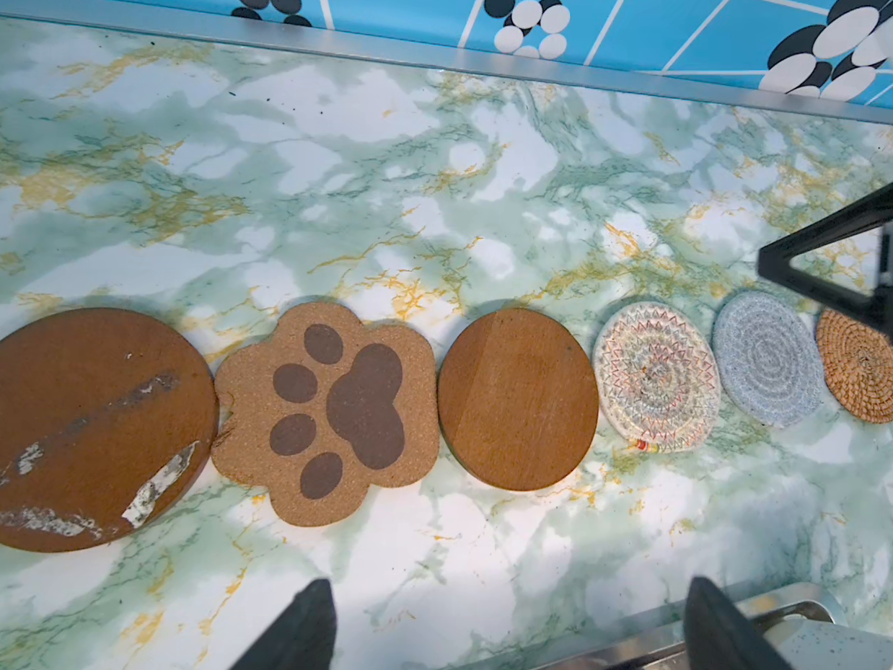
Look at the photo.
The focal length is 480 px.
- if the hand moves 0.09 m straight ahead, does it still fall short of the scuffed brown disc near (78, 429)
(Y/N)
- Y
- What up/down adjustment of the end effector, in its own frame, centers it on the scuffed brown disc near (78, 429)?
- 0.061 m down
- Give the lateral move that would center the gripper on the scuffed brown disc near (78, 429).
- 0.209 m left
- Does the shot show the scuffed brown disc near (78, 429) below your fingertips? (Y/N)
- N
